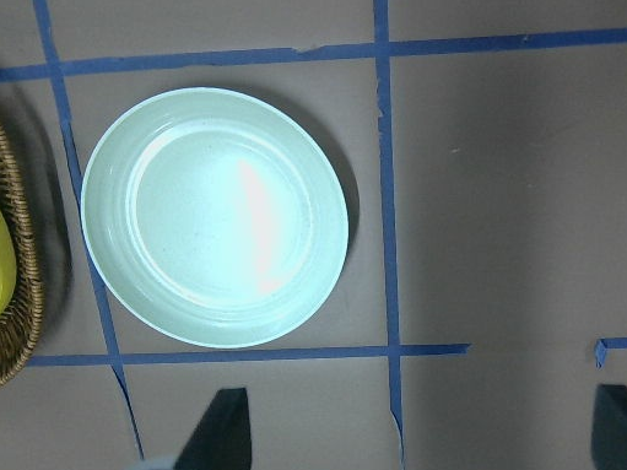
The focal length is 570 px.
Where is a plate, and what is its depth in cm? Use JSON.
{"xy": [215, 212], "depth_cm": 44.1}
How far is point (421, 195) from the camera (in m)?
0.44
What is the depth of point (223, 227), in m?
0.44
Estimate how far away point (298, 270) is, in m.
0.45
